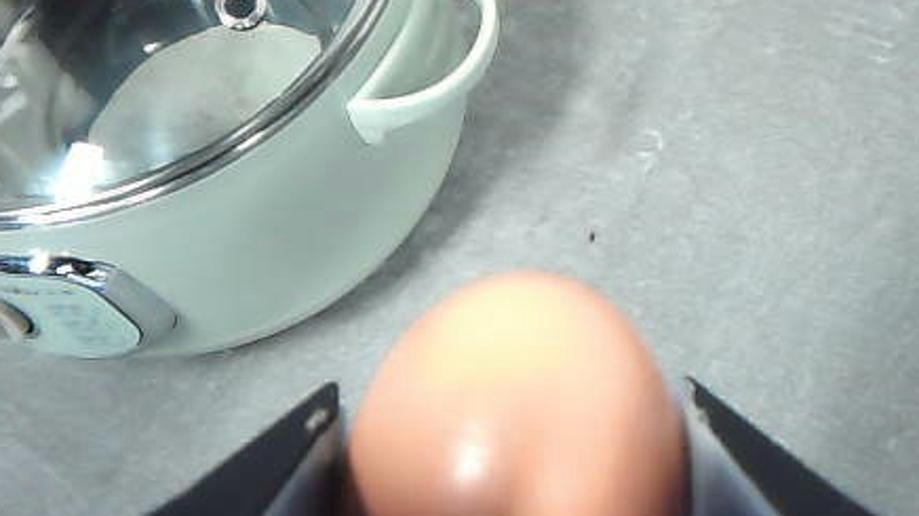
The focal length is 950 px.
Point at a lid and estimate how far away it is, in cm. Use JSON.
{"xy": [55, 70], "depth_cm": 45.3}
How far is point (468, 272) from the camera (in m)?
0.423
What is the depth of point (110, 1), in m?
0.461
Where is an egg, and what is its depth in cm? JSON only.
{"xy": [515, 500], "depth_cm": 9.7}
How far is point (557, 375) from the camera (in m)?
0.105
